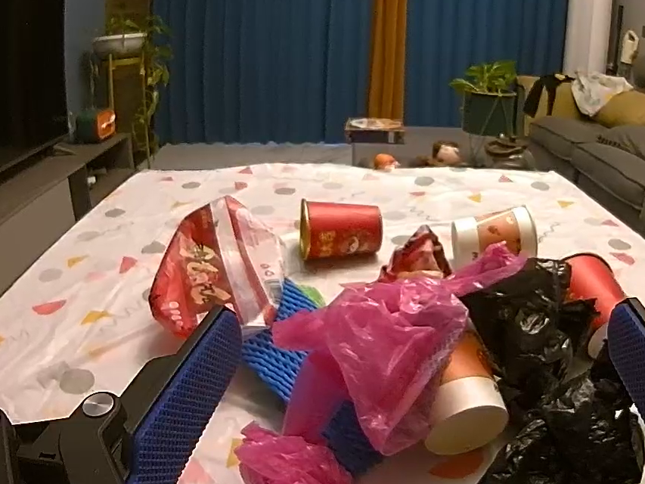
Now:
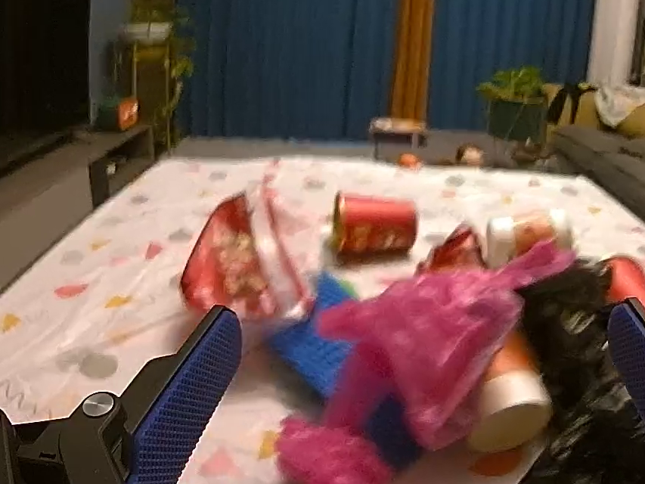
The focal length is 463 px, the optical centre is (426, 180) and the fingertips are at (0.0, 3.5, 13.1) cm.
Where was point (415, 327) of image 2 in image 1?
[362, 337]
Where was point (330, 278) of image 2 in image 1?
[292, 287]
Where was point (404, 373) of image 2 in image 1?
[353, 382]
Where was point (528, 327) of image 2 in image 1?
[482, 330]
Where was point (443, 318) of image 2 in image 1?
[391, 326]
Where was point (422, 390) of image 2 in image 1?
[371, 399]
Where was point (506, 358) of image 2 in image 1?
[460, 363]
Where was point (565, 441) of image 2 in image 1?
[519, 444]
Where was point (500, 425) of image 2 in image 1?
[456, 429]
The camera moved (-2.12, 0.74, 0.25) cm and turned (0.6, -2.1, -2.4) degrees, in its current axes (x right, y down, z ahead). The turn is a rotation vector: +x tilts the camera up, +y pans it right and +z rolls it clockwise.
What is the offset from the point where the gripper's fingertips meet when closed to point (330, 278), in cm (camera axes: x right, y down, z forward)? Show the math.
In image 1: (292, 287)
Lens distortion: too large to triangulate
Estimated depth ≈ 35.1 cm
Right of the camera ≈ -7.5 cm
Down from the camera ≈ 7.7 cm
Offset = (right, down, depth) − fingertips = (-7.5, 7.7, 35.1) − (0.0, 3.5, 13.1) = (-7.5, 4.2, 22.0) cm
Between the fingers? no
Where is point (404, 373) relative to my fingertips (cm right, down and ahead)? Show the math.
In image 1: (353, 382)
Lens distortion: too large to triangulate
Estimated depth ≈ 20.2 cm
Right of the camera ≈ -1.0 cm
Down from the camera ≈ 9.0 cm
Offset = (right, down, depth) − fingertips = (-1.0, 9.0, 20.2) − (0.0, 3.5, 13.1) = (-1.0, 5.5, 7.1) cm
Between the fingers? no
